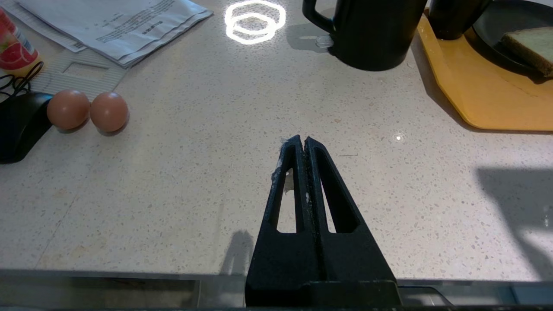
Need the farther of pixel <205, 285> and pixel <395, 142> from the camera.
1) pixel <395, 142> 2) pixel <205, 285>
1
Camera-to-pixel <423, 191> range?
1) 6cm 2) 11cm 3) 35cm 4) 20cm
3
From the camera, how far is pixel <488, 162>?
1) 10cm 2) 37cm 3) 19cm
2
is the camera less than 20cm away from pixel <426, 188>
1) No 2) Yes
1
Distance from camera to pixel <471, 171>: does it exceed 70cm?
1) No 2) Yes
1
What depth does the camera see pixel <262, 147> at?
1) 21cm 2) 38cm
2
